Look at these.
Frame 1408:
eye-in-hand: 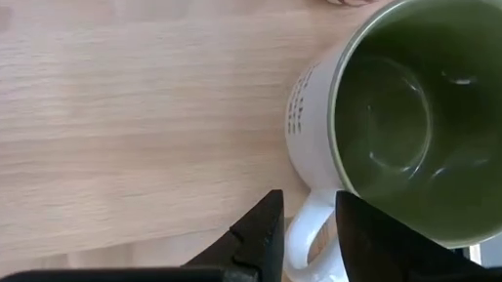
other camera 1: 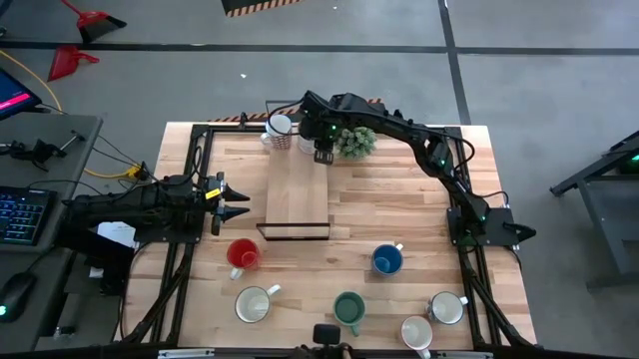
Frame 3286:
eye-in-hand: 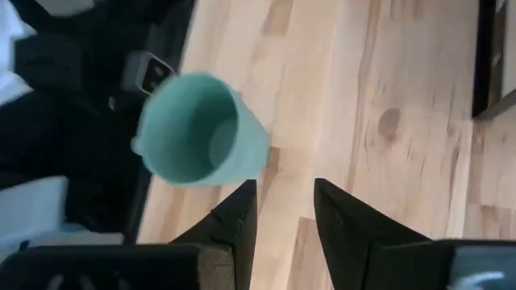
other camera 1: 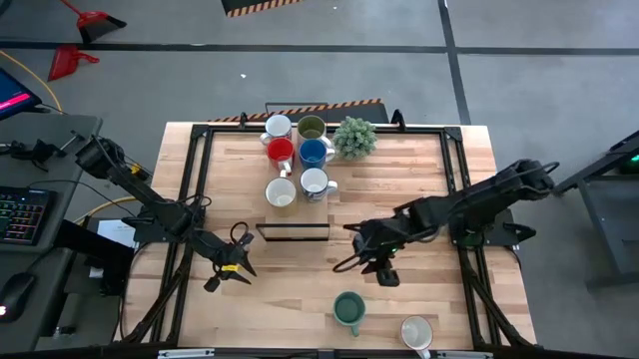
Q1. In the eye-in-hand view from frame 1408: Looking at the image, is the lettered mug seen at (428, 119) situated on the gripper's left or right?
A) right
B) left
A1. A

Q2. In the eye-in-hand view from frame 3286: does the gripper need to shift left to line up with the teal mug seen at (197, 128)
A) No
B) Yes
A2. B

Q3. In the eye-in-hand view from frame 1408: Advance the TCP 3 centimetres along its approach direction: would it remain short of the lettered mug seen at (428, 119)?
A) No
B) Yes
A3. B

